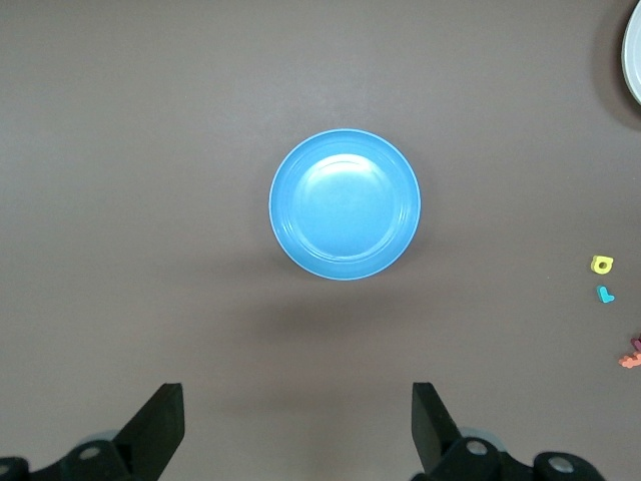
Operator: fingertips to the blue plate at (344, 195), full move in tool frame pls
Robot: Right by 3.7 cm; up by 9.6 cm; forward by 36.9 cm
